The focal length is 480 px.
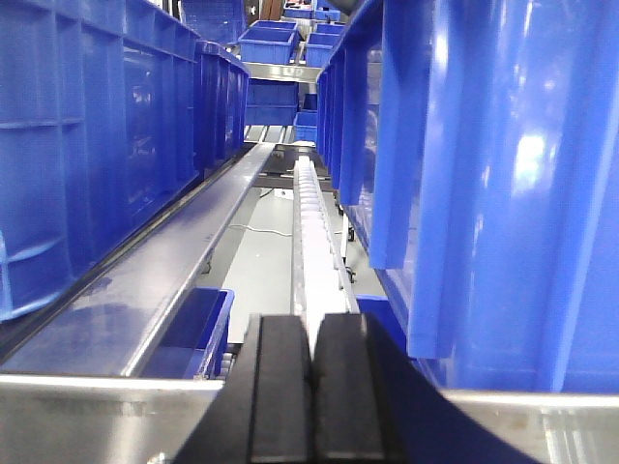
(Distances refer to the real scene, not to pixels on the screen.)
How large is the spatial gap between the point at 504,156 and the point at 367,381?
0.368ft

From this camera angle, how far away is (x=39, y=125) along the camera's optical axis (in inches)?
9.03

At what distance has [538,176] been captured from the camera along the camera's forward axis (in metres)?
0.166

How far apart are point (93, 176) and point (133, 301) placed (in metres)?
0.087

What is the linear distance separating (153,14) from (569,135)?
0.300 m

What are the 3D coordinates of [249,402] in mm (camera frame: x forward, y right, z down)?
(79, -10, 31)

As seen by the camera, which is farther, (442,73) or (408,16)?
(408,16)

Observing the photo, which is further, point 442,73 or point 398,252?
point 398,252

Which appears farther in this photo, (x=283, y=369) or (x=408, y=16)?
(x=408, y=16)

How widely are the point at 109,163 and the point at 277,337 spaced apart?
250mm

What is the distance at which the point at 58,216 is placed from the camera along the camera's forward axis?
253mm

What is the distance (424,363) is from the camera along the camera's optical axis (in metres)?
0.220

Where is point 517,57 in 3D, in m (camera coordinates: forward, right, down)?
(0.156, 0.068, -0.052)

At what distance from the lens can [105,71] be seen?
0.286 m

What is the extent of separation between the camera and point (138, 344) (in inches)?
8.32

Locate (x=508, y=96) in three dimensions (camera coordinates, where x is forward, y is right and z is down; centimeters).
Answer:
(16.0, 6.6, -4.0)

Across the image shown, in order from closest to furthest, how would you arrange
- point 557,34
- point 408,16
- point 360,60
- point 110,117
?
point 557,34, point 408,16, point 110,117, point 360,60

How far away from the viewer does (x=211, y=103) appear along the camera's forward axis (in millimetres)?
647

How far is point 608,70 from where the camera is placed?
0.482ft

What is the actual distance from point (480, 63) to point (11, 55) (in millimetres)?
192

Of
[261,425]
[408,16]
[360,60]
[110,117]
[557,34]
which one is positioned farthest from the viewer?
[360,60]

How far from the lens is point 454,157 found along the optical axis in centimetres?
18.5

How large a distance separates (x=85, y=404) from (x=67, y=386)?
1.0 cm
